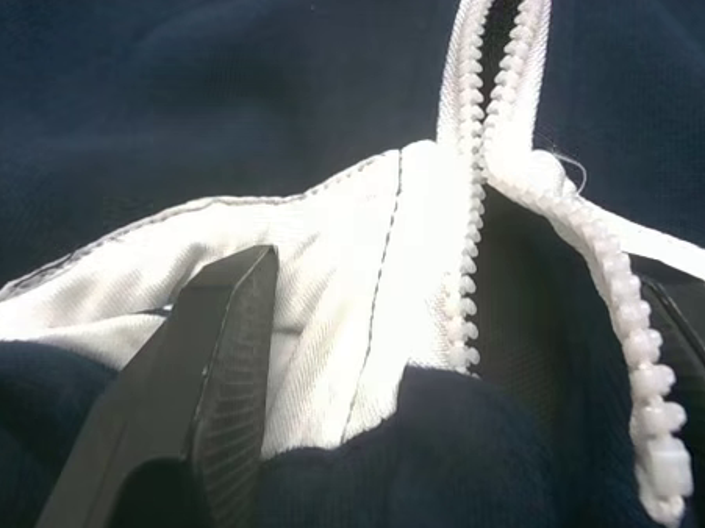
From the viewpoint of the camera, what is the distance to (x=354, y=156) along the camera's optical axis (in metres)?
0.109

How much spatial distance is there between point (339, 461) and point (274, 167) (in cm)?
5.4

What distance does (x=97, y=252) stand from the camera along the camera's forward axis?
0.091m

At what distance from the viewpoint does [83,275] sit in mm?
88

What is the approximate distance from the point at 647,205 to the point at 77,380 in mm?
92

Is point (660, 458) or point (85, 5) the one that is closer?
point (660, 458)

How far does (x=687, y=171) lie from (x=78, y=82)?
0.110 m

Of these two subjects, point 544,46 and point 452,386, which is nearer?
point 452,386

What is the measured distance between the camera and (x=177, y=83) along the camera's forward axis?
0.111m

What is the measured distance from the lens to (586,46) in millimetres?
116

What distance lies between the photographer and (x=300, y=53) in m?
0.116

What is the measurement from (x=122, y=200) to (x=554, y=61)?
0.082 metres

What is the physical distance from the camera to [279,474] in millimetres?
77

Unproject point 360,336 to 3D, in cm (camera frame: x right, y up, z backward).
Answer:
(0.1, -1.0, -9.0)

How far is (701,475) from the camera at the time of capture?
0.211 feet

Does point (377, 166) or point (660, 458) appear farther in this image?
point (377, 166)

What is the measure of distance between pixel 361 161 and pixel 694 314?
2.23 inches

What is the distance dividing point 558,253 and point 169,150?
66mm

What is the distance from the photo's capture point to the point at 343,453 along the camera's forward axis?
0.077 metres

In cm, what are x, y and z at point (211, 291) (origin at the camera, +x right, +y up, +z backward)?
(-1.8, -0.3, -7.8)

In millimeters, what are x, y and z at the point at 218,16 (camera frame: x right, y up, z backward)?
(-26, 49, -118)
